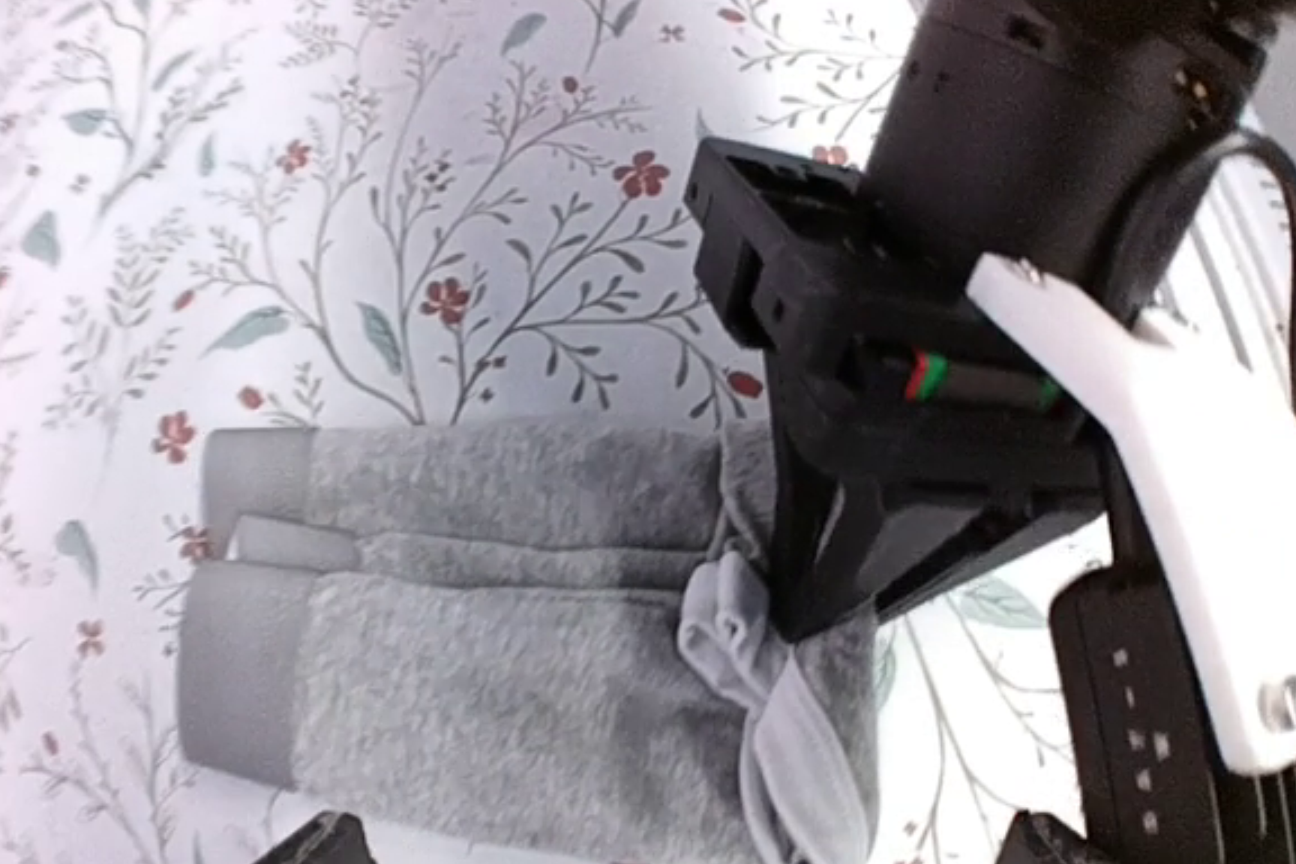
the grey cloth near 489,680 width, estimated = 0.107 meters
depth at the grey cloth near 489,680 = 0.172 meters
